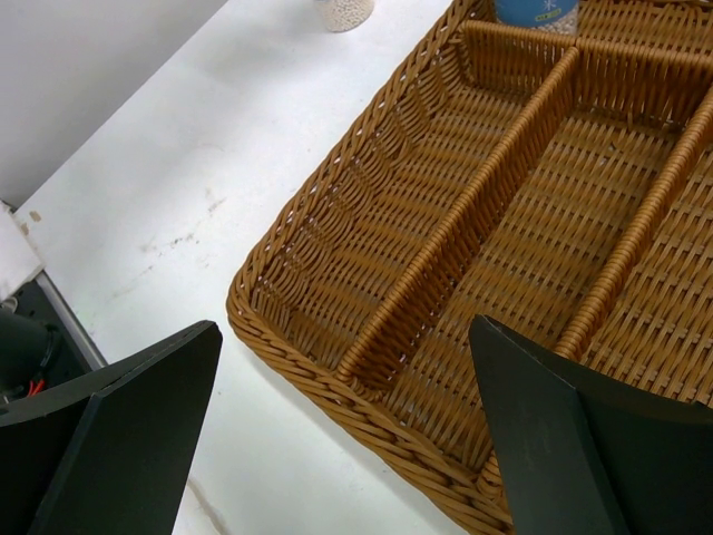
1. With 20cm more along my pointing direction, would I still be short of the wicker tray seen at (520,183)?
No
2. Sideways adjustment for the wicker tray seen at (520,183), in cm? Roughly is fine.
12cm right
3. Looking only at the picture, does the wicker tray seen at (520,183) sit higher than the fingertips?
Yes
